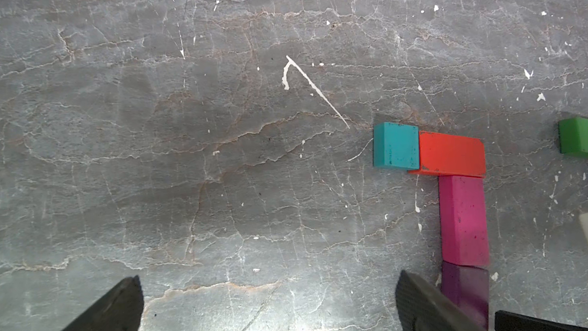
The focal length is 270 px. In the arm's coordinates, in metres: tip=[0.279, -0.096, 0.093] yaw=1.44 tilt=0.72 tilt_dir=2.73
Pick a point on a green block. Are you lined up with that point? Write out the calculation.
Green block: pixel (581, 143)
Where the gripper would land if lowered vertically: (240, 254)
Error right in the image ≈ 0.302 m
Error up in the image ≈ 0.078 m
Image right, in the arm's axes = (cos(yaw), sin(yaw)) = (cos(1.44), sin(1.44)) = (0.130, 0.991)
Image up, in the arm's axes = (-sin(yaw), cos(yaw)) = (-0.991, 0.130)
Move = error right × image right + error up × image up = 0.302 × (0.130, 0.991) + 0.078 × (-0.991, 0.130) = (-0.038, 0.309) m
New position = tip + move = (0.279, -0.096) + (-0.038, 0.309) = (0.241, 0.213) m
Distance to move = √((-0.038)² + 0.309²) = 0.311 m
Lined up (within 0.02 m)? 0.311 ≥ 0.02, so no
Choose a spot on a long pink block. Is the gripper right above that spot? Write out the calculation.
Long pink block: pixel (462, 194)
Where the gripper would land if lowered vertically: (240, 254)
Error right in the image ≈ 0.166 m
Error up in the image ≈ 0.035 m
Image right, in the arm's axes = (cos(yaw), sin(yaw)) = (cos(1.44), sin(1.44)) = (0.130, 0.991)
Image up, in the arm's axes = (-sin(yaw), cos(yaw)) = (-0.991, 0.130)
Move = error right × image right + error up × image up = 0.166 × (0.130, 0.991) + 0.035 × (-0.991, 0.130) = (-0.013, 0.169) m
New position = tip + move = (0.279, -0.096) + (-0.013, 0.169) = (0.266, 0.073) m
Distance to move = √((-0.013)² + 0.169²) = 0.169 m
Lined up (within 0.02 m)? 0.169 ≥ 0.02, so no
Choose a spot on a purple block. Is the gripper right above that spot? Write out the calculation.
Purple block: pixel (465, 287)
Where the gripper would land if lowered vertically: (240, 254)
Error right in the image ≈ 0.160 m
Error up in the image ≈ -0.025 m
Image right, in the arm's axes = (cos(yaw), sin(yaw)) = (cos(1.44), sin(1.44)) = (0.130, 0.991)
Image up, in the arm's axes = (-sin(yaw), cos(yaw)) = (-0.991, 0.130)
Move = error right × image right + error up × image up = 0.160 × (0.130, 0.991) + (-0.025) × (-0.991, 0.130) = (0.046, 0.155) m
New position = tip + move = (0.279, -0.096) + (0.046, 0.155) = (0.325, 0.059) m
Distance to move = √(0.046² + 0.155²) = 0.162 m
Lined up (within 0.02 m)? 0.162 ≥ 0.02, so no
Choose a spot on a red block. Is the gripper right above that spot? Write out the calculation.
Red block: pixel (451, 154)
Where the gripper would land if lowered vertically: (240, 254)
Error right in the image ≈ 0.158 m
Error up in the image ≈ 0.063 m
Image right, in the arm's axes = (cos(yaw), sin(yaw)) = (cos(1.44), sin(1.44)) = (0.130, 0.991)
Image up, in the arm's axes = (-sin(yaw), cos(yaw)) = (-0.991, 0.130)
Move = error right × image right + error up × image up = 0.158 × (0.130, 0.991) + 0.063 × (-0.991, 0.130) = (-0.042, 0.165) m
New position = tip + move = (0.279, -0.096) + (-0.042, 0.165) = (0.237, 0.069) m
Distance to move = √((-0.042)² + 0.165²) = 0.170 m
Lined up (within 0.02 m)? 0.170 ≥ 0.02, so no
